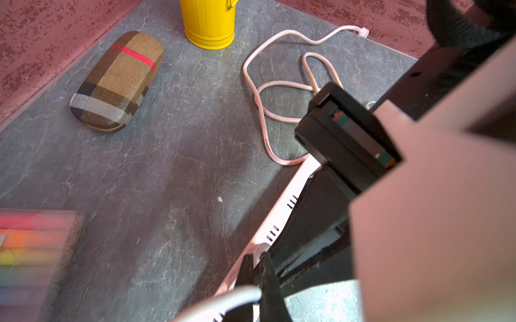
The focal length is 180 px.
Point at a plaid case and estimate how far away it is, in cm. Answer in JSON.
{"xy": [108, 97], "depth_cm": 22.7}
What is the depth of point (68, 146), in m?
0.229
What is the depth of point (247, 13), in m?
0.394
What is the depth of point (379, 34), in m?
0.485
